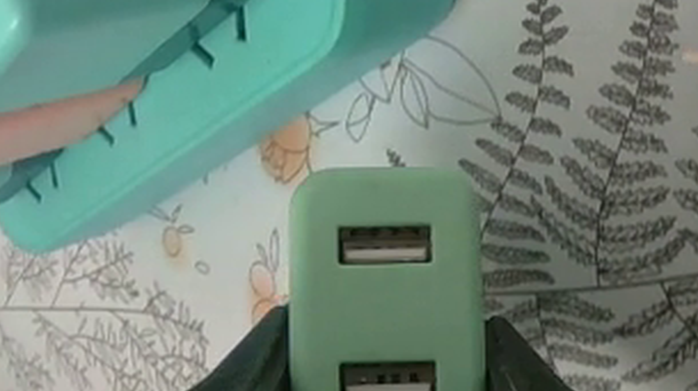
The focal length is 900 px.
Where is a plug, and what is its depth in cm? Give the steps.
Pixel: (385, 245)
Edges: (288, 322), (480, 316)
Size in pixels = √((480 - 288)² + (322 - 316)²) = 192 px
Actual size ≈ 2.5 cm
Distance from the camera = focal length · actual size / size in pixels = 900 · 2.5 / 192 = 11.7 cm
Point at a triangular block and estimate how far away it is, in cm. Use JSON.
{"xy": [239, 17], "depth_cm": 15.5}
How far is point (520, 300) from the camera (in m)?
0.162
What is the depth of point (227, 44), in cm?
15.8
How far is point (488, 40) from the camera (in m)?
0.158
